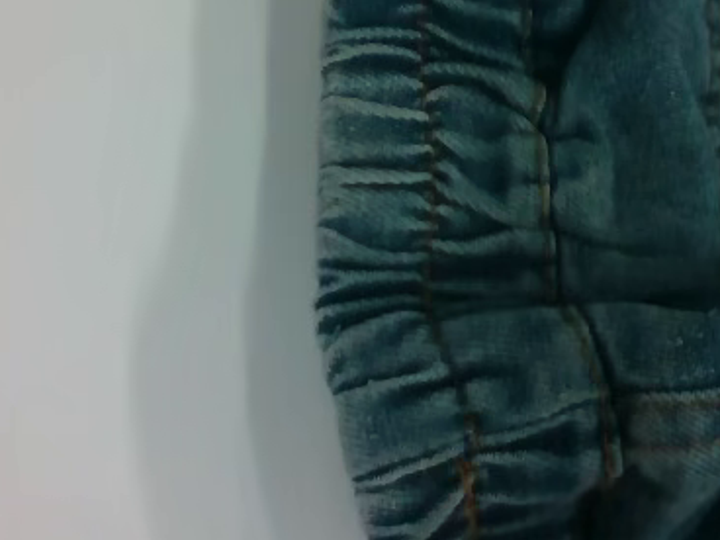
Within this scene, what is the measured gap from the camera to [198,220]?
198 millimetres

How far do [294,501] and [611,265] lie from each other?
0.069m

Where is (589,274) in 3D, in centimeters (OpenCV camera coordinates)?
(4.1, 0.1, 21.2)

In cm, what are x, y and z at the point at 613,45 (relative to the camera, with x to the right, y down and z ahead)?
(4.7, -4.1, 21.5)

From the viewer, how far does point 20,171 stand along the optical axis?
187mm

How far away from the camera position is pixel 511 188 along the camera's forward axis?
208 mm

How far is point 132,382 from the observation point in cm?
19.2

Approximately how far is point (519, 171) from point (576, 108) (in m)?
0.017

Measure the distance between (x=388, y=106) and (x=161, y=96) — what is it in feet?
0.125

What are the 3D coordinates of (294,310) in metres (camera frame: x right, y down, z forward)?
(-0.011, 0.007, 0.205)

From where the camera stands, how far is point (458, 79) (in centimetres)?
20.8

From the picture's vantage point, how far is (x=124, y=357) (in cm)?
19.1

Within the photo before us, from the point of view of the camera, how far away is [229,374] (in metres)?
0.199

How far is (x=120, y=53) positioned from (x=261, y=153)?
28mm

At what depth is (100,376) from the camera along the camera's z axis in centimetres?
19.0

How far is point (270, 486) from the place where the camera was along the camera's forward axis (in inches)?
7.90
